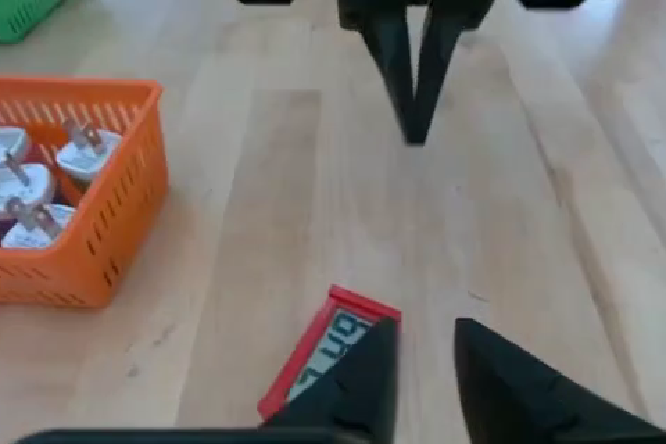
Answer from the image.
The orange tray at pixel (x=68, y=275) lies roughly 156 mm from the fingertips.
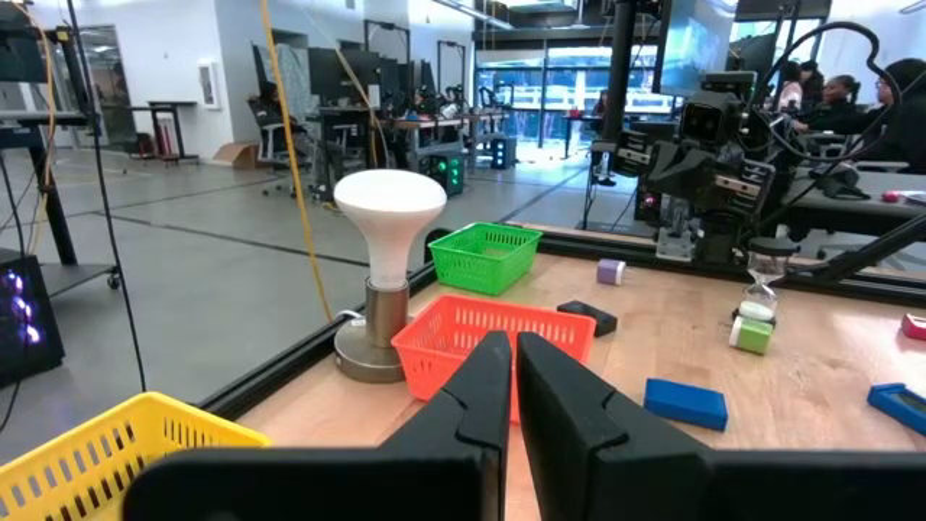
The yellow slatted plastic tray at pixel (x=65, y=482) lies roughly 305 mm from the fingertips.
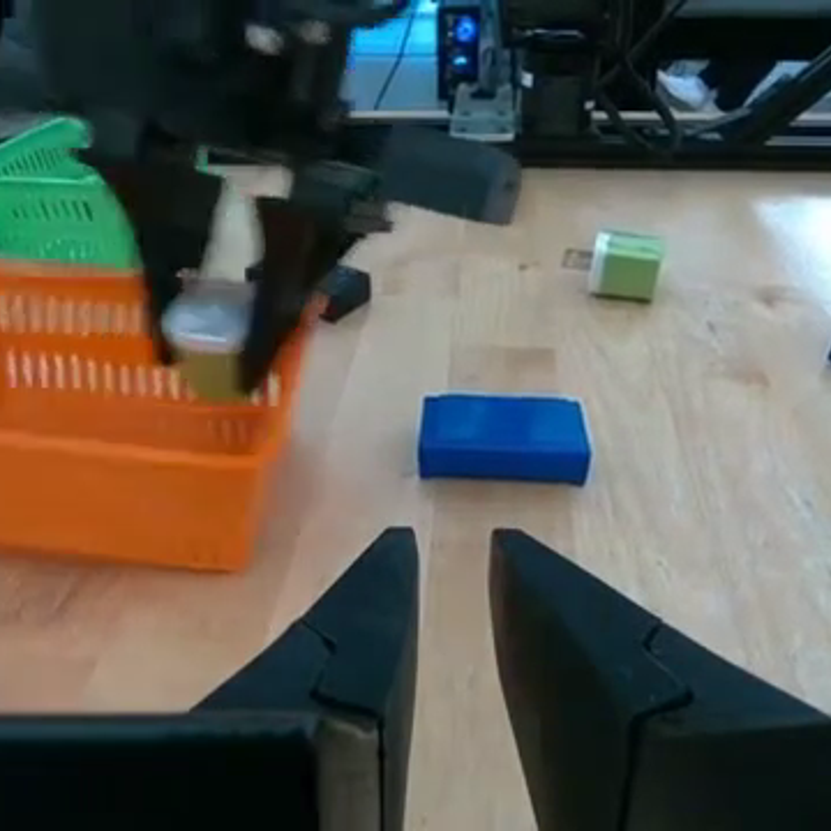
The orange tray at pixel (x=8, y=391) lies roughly 268 mm from the fingertips.
